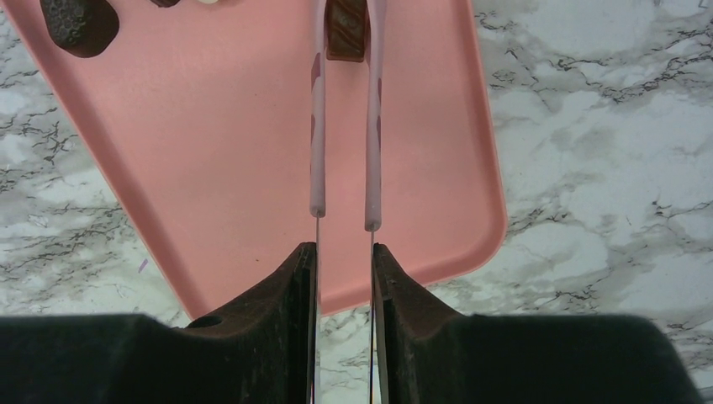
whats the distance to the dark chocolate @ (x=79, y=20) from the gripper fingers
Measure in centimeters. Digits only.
17.2

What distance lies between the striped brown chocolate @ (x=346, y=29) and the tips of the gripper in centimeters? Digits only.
10.2

